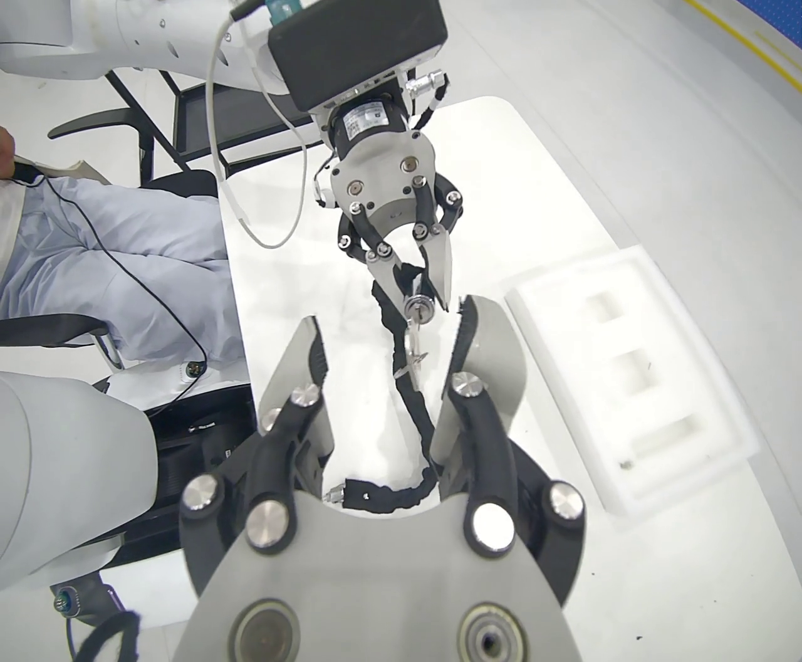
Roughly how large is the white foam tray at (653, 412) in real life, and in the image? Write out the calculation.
True span: about 31.7 cm
Edges: (581, 261), (690, 491)
Span in the image = sqrt((690 - 581)^2 + (491 - 261)^2) = 255 px
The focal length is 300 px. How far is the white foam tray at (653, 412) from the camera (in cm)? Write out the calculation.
Distance = focal length * true span / span in the image = 300 * 31.7 / 255 = 37.3 cm
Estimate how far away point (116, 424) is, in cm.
34.6
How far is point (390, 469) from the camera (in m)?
0.38
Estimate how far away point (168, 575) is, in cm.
53.5
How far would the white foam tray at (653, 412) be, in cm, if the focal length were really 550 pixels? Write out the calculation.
Distance = focal length * true span / span in the image = 550 * 31.7 / 255 = 68.4 cm
